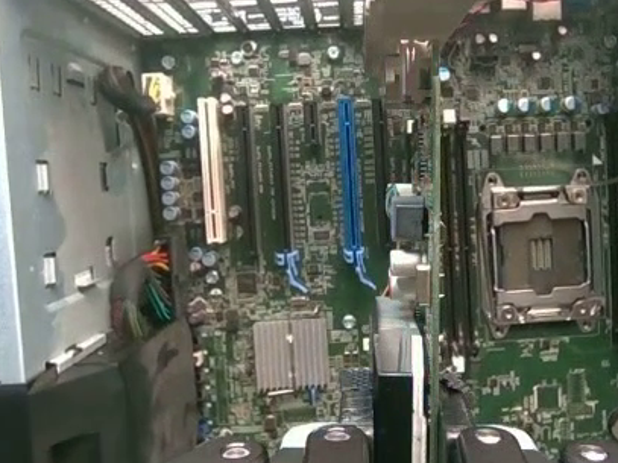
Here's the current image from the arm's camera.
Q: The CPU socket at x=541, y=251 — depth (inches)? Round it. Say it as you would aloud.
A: Fourteen inches
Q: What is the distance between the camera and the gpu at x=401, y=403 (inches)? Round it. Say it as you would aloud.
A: Five inches
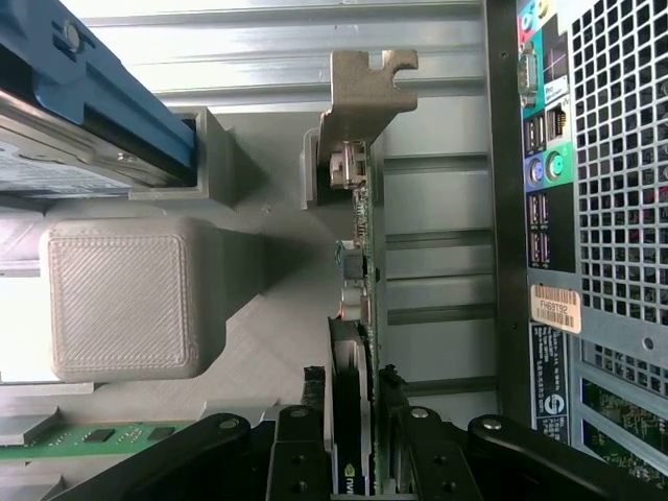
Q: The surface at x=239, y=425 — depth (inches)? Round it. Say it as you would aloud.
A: Four inches
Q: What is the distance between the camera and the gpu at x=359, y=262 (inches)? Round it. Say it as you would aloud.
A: Six inches
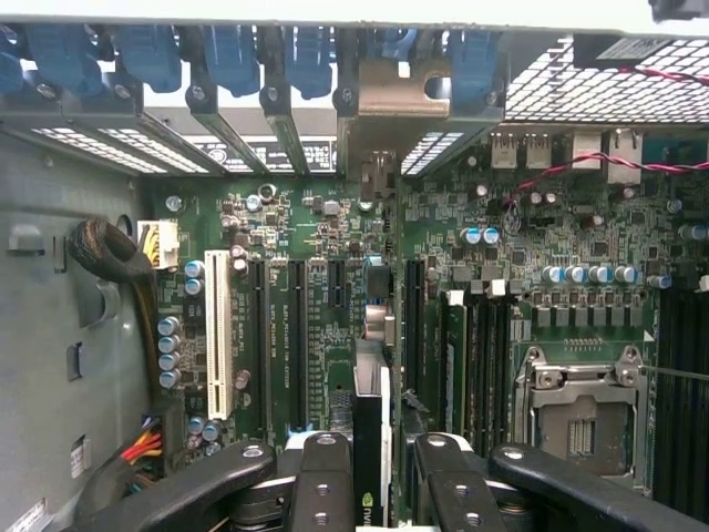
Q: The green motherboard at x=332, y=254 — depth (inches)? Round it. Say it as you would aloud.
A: Nine inches
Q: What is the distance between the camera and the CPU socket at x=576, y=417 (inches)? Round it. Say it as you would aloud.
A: Nine inches
